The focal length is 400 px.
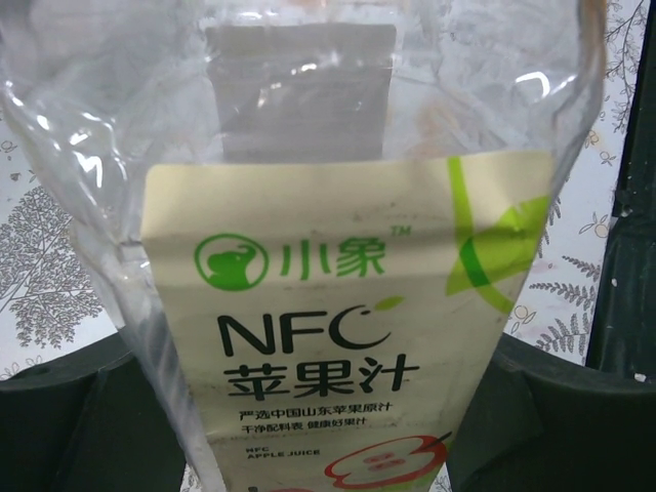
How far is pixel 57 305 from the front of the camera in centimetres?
21.5

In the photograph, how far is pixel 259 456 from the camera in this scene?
0.082 meters

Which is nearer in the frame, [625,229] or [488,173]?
[488,173]

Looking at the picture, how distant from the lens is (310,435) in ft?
0.253

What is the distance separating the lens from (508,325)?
215 mm

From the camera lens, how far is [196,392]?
0.219ft

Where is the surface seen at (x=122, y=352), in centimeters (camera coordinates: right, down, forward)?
(-4.3, 2.2, 8.6)

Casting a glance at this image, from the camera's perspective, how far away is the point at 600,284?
225 mm

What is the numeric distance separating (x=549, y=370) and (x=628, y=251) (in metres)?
0.213

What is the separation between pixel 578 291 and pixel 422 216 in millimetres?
219

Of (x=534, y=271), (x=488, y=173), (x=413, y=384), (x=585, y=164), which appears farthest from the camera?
(x=585, y=164)

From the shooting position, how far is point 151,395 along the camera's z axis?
0.091m

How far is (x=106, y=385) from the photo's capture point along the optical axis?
74mm

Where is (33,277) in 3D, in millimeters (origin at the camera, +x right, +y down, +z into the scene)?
(-158, 15, 220)

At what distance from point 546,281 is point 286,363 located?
208mm

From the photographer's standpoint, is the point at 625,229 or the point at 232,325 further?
the point at 625,229

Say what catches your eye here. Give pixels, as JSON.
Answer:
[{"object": "labelled clear bottle", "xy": [338, 288]}]

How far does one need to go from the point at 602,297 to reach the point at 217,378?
0.236 metres
